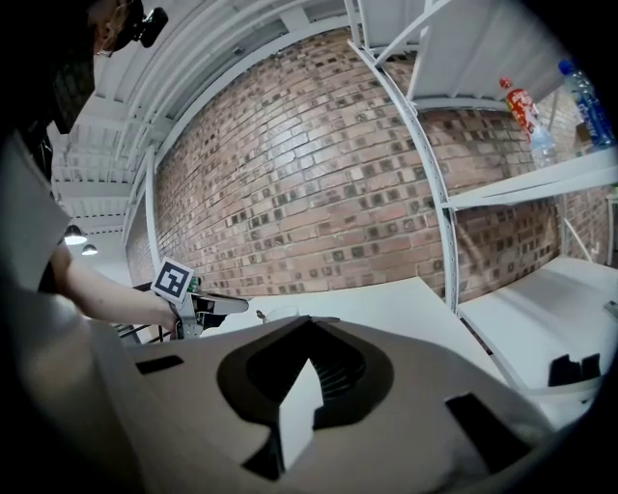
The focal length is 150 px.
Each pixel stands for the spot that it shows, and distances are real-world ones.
The distance from the point at [376, 120] to the point at [378, 288] is 0.69 meters.
The point at [388, 252] lies at roughly 0.53 meters from the camera.
The z-distance from the camera to the point at [376, 120] is 0.47 meters.
Of the point at [334, 231] and the point at [238, 142], the shallower in depth is the point at [334, 231].
Seen from the camera, the point at [431, 267] lies at a depth of 0.47 meters.
Measured from the camera, the point at [391, 289] is 0.48 meters away.
The camera is separated from the point at [378, 288] by 0.52 meters.
